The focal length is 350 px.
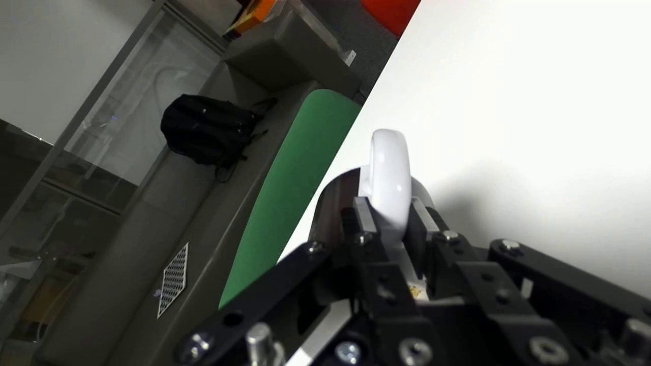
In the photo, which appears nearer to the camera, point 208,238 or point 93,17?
point 208,238

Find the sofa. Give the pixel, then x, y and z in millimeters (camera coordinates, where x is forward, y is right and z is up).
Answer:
[168, 213], at (1808, -791, -162)

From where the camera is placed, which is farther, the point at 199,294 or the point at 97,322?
the point at 97,322

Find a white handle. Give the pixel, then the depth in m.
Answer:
(391, 173), 0.160 m

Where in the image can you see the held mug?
[333,208]

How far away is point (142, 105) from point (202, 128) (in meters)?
0.85

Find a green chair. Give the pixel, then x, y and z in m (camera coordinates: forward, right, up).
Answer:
(297, 178), at (0.629, -0.041, 0.007)

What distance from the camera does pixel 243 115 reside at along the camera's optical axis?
5.974 feet

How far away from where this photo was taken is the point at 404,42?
57.4 centimetres

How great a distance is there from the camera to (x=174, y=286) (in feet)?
4.94

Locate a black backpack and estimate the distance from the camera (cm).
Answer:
(211, 129), 174.9 cm

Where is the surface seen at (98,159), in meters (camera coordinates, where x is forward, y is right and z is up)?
(2.209, -1.407, 0.148)

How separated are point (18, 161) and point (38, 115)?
0.957 feet

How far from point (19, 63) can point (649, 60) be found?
8.669ft

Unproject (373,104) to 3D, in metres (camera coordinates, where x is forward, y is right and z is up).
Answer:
(0.547, 0.084, 0.123)

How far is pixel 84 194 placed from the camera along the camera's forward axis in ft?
6.89

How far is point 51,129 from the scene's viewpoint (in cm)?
207.0

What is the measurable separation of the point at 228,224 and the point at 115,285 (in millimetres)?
760

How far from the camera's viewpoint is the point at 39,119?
203.6 centimetres

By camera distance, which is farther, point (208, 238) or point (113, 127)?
point (113, 127)

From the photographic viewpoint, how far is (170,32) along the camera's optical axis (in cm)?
230.8

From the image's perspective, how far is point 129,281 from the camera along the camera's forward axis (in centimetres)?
173.7

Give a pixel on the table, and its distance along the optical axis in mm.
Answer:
(534, 76), 361 mm
